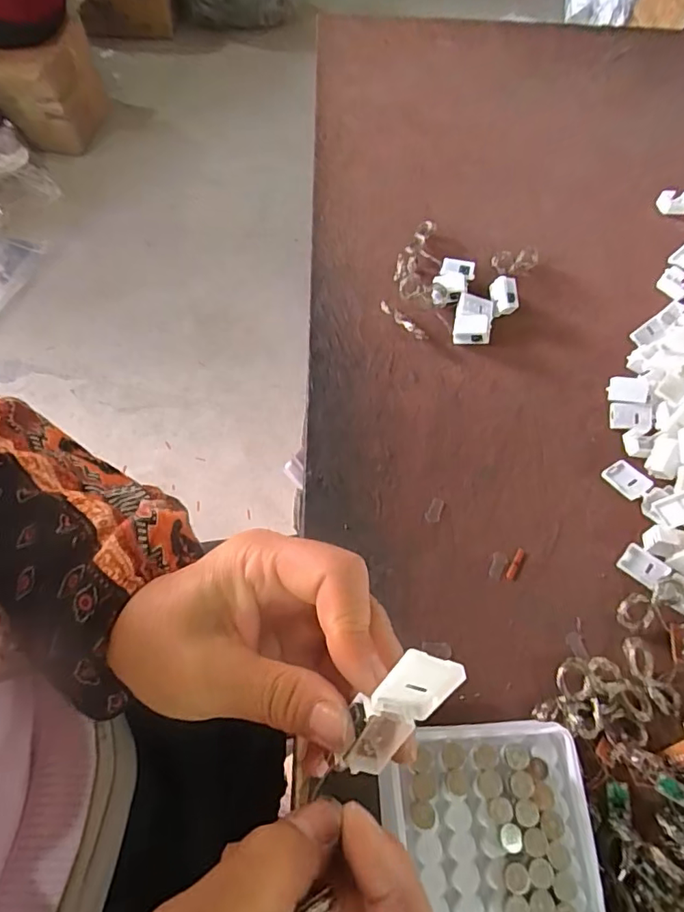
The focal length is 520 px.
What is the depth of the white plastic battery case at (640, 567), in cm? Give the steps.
Opposite edges: (622, 553), (663, 581)
Physical size ≈ 3.1 cm
Apparent size = √((663 - 622)² + (581 - 553)²) = 50 px
Distance = focal length × physical size / apparent size = 520 × 3.1 / 50 = 32.2 cm
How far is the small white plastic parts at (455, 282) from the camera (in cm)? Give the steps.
Opposite edges: (464, 260), (438, 306)
Physical size ≈ 4.3 cm
Apparent size = √((464 - 438)² + (306 - 260)²) = 53 px
Distance = focal length × physical size / apparent size = 520 × 4.3 / 53 = 42.2 cm
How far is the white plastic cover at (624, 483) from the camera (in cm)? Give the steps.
Opposite edges: (609, 466), (645, 495)
Physical size ≈ 3.3 cm
Apparent size = √((645 - 609)² + (495 - 466)²) = 46 px
Distance = focal length × physical size / apparent size = 520 × 3.3 / 46 = 37.3 cm
